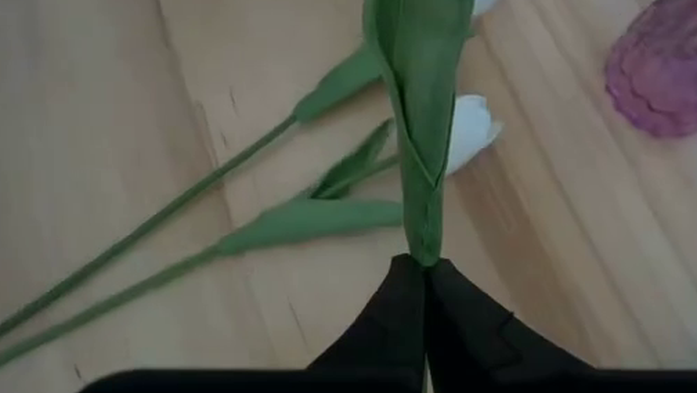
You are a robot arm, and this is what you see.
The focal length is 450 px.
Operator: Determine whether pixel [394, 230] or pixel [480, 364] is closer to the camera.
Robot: pixel [480, 364]
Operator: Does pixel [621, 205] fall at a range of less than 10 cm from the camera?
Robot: no
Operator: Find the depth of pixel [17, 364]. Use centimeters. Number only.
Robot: 21.8
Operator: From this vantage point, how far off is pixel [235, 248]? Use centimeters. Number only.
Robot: 22.4
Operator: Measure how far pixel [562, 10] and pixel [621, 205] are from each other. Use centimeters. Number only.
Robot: 11.7
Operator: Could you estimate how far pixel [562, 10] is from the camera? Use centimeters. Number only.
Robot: 25.1
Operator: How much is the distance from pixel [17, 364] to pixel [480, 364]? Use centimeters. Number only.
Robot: 24.0
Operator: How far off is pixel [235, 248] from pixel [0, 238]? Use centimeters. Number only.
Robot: 11.8
